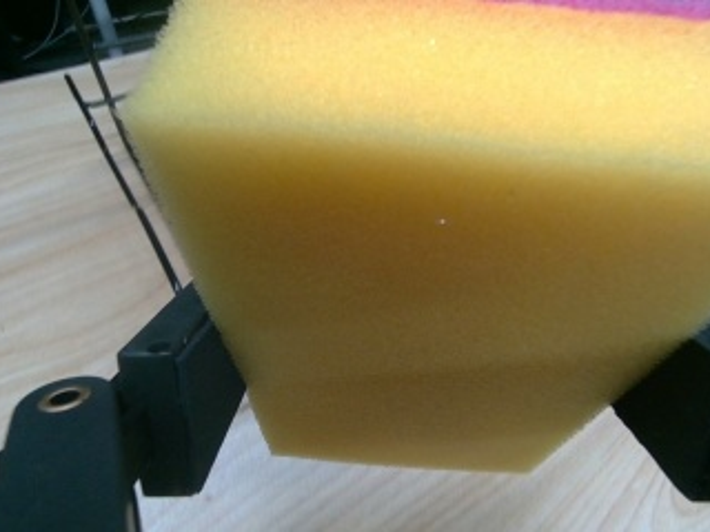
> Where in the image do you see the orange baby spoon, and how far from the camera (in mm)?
I don't see any orange baby spoon in this image.
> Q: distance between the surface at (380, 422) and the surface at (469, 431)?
16 millimetres
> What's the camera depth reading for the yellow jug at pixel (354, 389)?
I don't see any yellow jug in this image.
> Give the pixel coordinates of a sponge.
(469, 233)
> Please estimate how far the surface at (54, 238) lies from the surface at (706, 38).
297 millimetres
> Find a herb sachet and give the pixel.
I can't tell, because I don't see any herb sachet.
